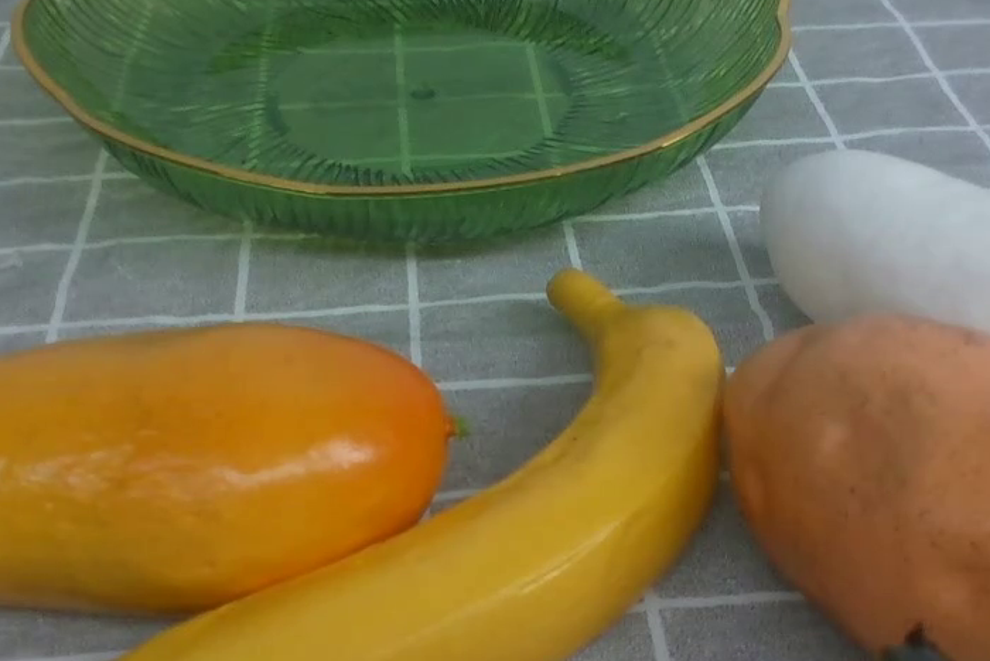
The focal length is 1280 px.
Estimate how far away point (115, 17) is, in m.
0.445
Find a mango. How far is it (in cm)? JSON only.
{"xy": [136, 463], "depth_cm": 23.9}
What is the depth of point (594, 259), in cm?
37.9
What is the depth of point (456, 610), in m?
0.237
